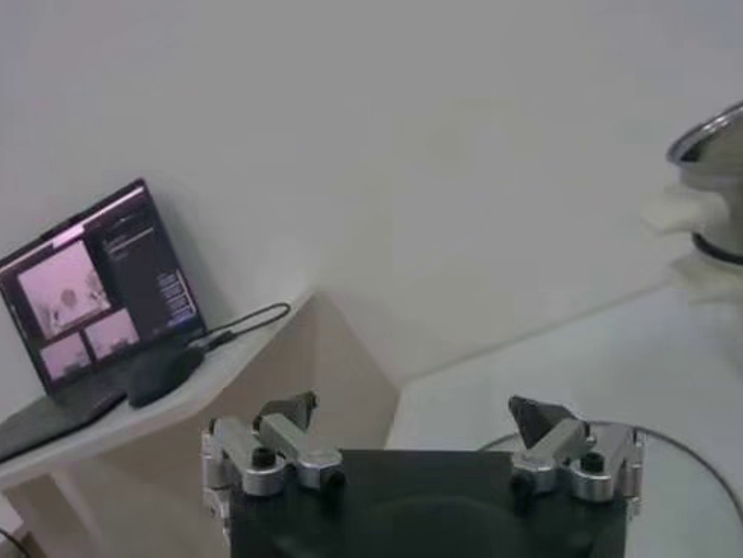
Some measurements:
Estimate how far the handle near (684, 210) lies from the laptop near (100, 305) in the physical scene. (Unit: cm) 84.2 cm
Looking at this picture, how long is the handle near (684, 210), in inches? 2.2 in
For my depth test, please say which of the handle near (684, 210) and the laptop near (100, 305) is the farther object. the laptop
